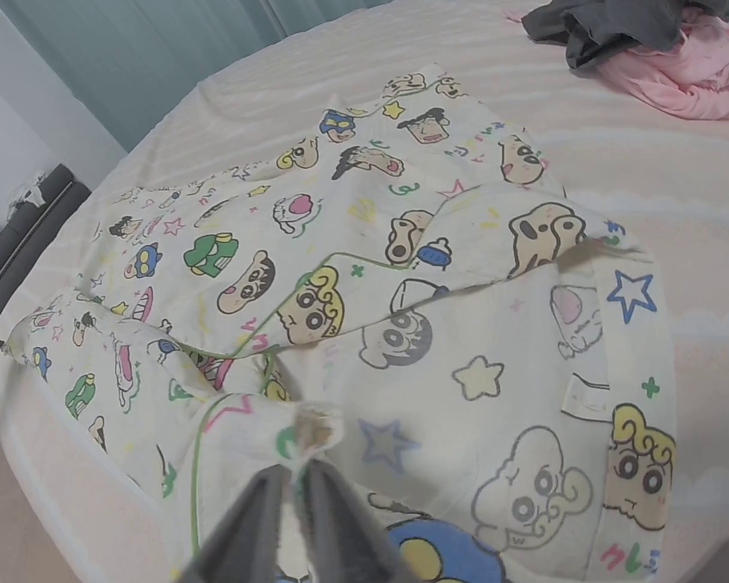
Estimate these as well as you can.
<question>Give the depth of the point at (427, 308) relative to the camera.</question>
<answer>That's 16.9 centimeters.</answer>
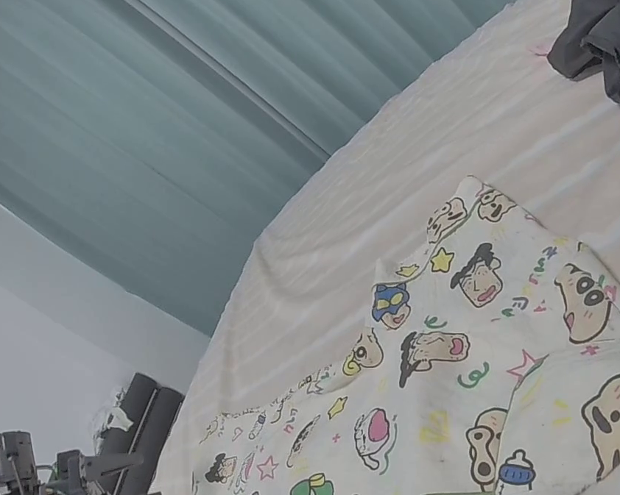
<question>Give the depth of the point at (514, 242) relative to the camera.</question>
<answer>That's 24.4 centimeters.</answer>
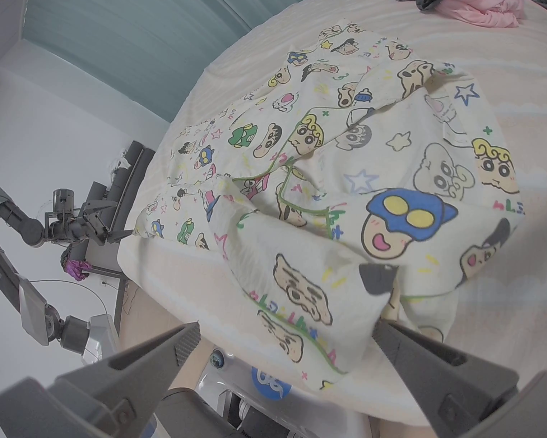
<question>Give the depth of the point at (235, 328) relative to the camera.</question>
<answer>That's 17.1 centimeters.</answer>
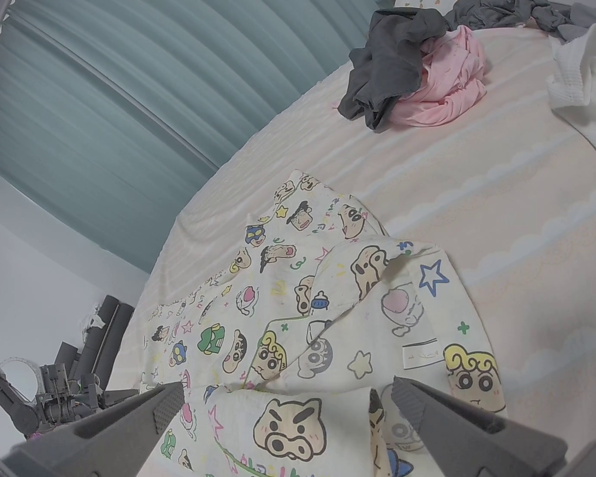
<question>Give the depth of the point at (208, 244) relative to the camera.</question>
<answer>That's 56.1 centimeters.</answer>
